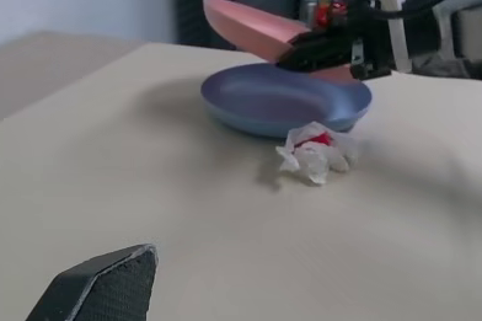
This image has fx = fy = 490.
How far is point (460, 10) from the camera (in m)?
0.377
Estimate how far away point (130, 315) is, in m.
0.088
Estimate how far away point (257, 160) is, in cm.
44.7
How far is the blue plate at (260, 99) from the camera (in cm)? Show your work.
True size ≈ 17.4 cm
Opposite edges: (201, 87), (358, 119)
Size in the image = sqrt((358 - 201)^2 + (119 - 87)^2) = 160 px
Distance = focal length * true size / size in the image = 490 * 17.4 / 160 = 53.3 cm
